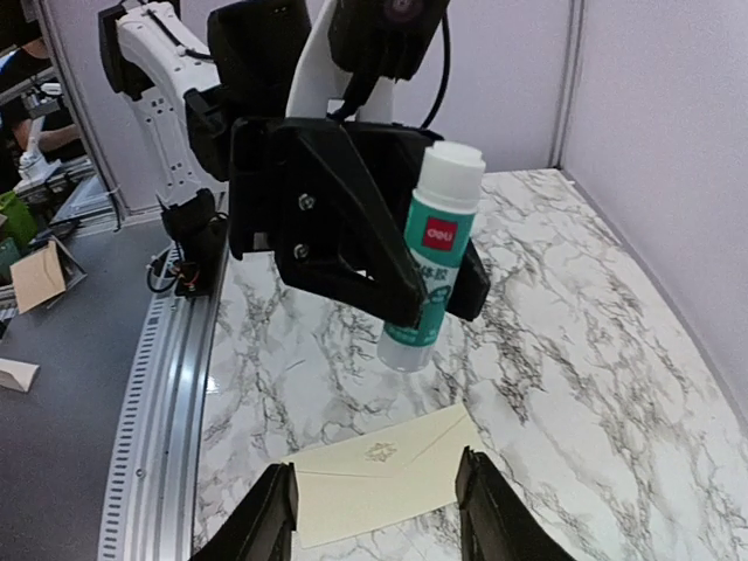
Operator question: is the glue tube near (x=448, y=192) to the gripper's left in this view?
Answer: No
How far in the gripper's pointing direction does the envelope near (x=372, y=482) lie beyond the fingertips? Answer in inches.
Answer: ~7.7in
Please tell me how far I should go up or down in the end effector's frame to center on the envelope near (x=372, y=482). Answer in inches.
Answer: Down 10.9in
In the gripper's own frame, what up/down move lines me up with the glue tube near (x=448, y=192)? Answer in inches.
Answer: Up 2.4in
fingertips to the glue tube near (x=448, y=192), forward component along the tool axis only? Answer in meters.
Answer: ~0.043m
